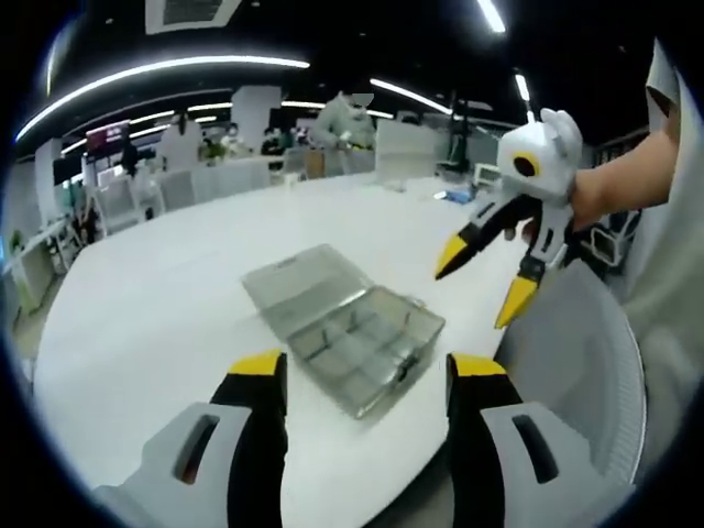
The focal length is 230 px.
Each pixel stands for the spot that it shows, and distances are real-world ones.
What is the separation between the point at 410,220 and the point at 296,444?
0.707 metres

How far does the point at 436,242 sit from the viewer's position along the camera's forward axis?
0.611 m

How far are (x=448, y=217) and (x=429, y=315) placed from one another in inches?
24.80

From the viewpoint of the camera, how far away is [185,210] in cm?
83.8

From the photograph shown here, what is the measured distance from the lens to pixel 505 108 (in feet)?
11.621

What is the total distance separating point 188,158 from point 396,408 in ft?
8.230

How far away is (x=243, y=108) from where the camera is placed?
141.69 inches

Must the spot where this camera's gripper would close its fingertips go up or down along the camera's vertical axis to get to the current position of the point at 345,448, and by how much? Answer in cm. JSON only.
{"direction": "down", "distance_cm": 13.9}

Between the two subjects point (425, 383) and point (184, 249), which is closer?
point (425, 383)

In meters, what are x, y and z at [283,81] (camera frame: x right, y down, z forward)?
(-1.652, -3.668, 3.716)

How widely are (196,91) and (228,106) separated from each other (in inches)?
35.13

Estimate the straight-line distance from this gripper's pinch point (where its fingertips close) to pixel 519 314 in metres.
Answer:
0.139

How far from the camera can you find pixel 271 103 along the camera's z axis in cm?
391.6

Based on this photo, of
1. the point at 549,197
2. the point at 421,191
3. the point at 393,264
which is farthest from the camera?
the point at 421,191

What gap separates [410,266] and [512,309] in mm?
340

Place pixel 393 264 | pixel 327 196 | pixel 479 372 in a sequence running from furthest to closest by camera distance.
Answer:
pixel 327 196, pixel 393 264, pixel 479 372

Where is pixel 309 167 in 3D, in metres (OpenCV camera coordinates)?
(-0.717, -1.217, 3.017)

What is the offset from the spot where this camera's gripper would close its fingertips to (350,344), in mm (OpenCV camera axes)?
(-12, 68, 172)

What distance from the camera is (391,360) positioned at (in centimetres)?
27.7

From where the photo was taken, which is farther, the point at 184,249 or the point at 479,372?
the point at 184,249

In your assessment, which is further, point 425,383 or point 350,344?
point 350,344

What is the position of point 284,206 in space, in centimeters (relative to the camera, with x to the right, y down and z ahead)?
(-29.8, -19.2, 85.6)

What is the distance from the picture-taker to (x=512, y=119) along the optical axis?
3.673 meters

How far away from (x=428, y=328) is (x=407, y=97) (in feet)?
17.382

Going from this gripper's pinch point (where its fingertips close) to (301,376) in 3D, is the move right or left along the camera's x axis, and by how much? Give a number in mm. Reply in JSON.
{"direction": "left", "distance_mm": 69}

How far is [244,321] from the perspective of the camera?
319 mm

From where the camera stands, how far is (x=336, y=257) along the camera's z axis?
1.278ft
